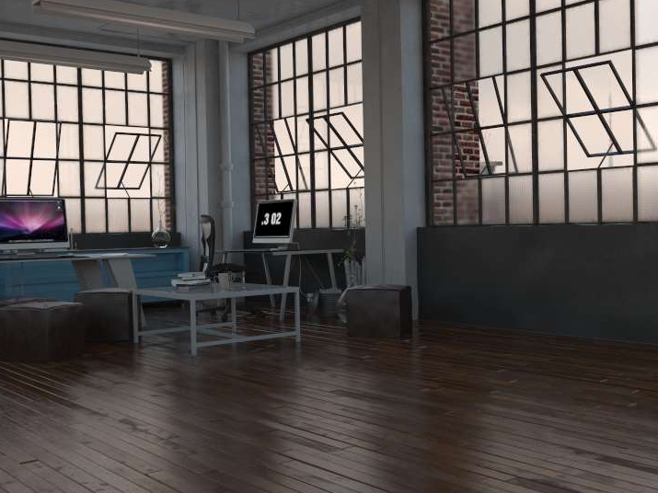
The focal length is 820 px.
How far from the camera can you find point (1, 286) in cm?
867

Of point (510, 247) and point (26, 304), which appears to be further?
point (510, 247)

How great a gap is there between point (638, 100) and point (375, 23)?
111 inches

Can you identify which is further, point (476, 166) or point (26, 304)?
point (476, 166)

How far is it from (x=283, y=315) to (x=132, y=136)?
10.8 feet

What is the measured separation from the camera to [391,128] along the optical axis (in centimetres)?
796

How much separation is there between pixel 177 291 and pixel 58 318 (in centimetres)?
95

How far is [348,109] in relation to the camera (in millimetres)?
40456

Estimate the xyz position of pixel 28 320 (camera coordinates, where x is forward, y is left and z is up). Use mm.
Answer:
(5799, 2160, -532)

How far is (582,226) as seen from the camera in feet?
21.5

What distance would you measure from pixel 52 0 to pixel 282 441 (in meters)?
3.95

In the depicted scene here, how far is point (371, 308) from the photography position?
681 cm

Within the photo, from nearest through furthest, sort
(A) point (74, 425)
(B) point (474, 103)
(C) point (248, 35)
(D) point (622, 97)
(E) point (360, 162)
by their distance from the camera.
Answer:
1. (A) point (74, 425)
2. (D) point (622, 97)
3. (C) point (248, 35)
4. (B) point (474, 103)
5. (E) point (360, 162)

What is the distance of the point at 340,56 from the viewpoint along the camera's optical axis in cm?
901

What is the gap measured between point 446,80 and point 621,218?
88.6 inches

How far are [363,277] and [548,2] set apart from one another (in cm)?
314

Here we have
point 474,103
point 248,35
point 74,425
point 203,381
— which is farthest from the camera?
point 474,103

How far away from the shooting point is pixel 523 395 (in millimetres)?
4384

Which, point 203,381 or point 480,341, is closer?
point 203,381

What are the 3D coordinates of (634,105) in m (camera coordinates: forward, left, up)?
(6.35, -2.35, 1.09)

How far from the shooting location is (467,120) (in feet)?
25.0

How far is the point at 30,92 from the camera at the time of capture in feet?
30.9

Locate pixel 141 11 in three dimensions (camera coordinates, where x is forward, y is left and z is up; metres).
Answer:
(6.31, 1.46, 1.83)
